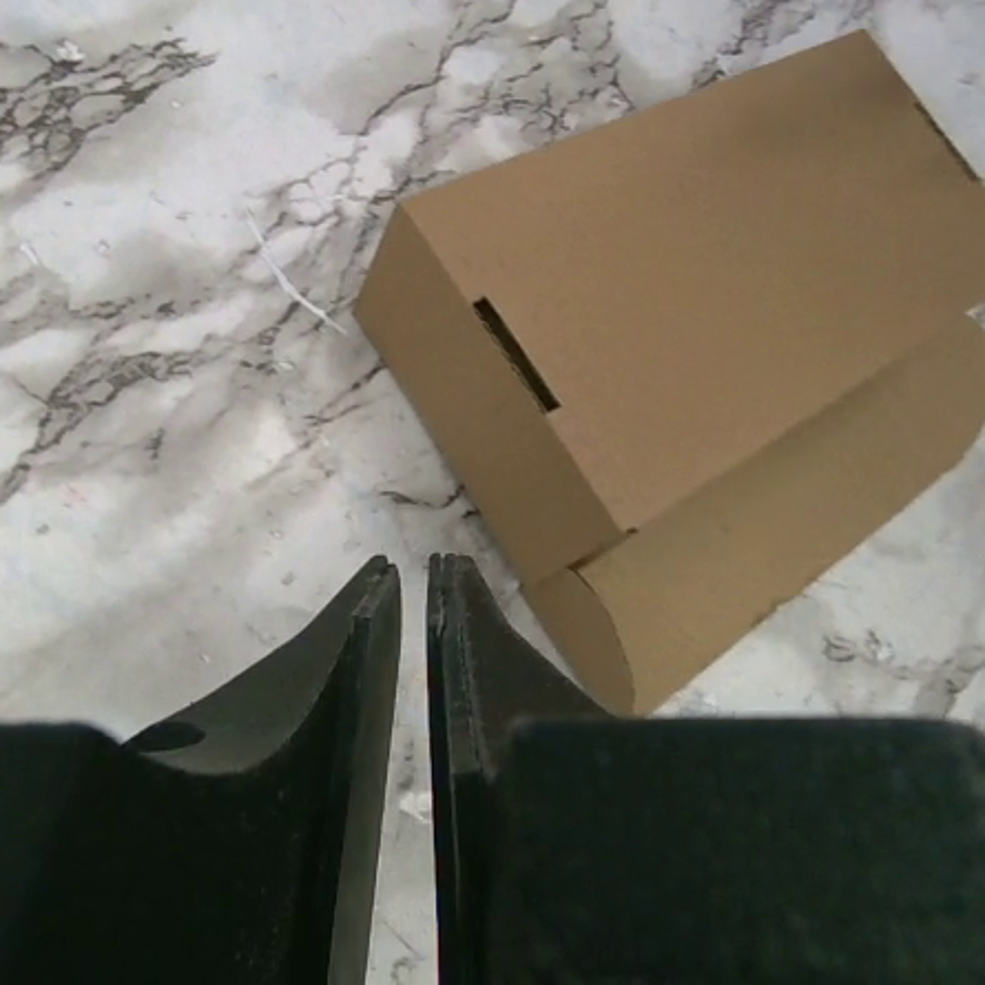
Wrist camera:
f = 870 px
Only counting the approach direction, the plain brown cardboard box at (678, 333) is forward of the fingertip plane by 3 inches.
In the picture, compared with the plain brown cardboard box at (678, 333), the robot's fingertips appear lower.
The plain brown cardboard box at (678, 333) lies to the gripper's right.
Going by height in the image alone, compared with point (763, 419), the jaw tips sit lower.
